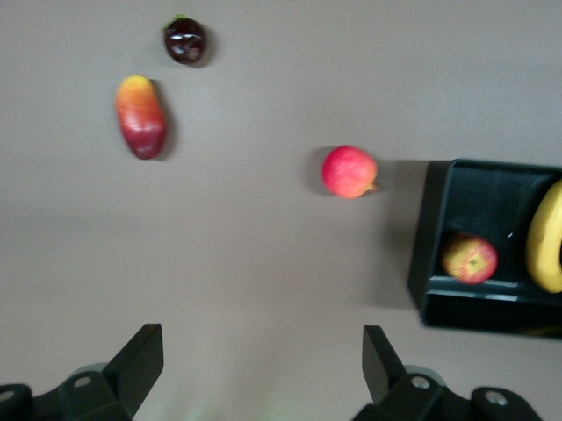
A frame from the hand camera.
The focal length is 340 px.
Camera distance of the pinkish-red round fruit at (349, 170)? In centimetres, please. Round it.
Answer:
47 centimetres
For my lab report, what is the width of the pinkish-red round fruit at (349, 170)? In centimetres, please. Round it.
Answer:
8 centimetres
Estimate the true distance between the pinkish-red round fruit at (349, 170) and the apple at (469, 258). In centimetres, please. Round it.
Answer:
21 centimetres
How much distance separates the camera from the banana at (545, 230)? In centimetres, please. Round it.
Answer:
50 centimetres
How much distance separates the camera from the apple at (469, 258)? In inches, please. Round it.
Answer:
19 inches
